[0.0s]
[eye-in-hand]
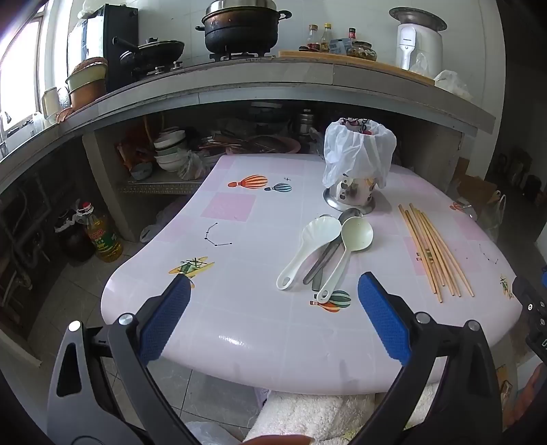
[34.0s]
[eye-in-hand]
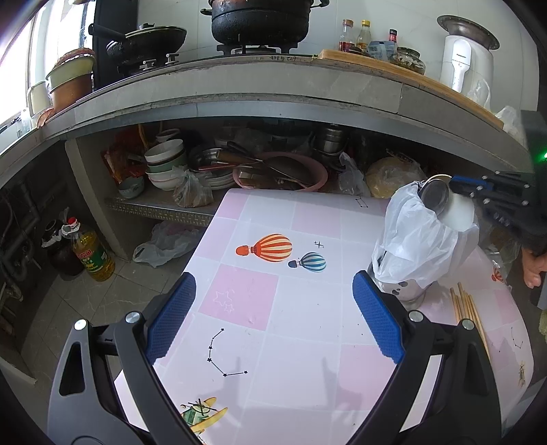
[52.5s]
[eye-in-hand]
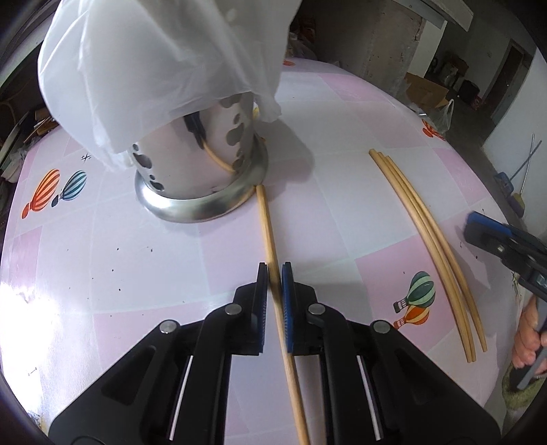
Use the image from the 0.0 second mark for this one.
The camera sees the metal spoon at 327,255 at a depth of 32 centimeters.
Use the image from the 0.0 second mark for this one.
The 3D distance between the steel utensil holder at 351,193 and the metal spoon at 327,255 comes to 15 centimeters.
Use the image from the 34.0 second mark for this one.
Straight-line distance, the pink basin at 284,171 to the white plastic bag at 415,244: 45 centimeters.
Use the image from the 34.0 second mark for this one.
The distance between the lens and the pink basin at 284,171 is 60 centimeters.
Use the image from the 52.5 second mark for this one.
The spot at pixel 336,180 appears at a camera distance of 17 centimeters.
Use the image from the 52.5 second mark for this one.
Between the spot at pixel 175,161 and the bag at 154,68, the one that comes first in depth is the bag at 154,68.
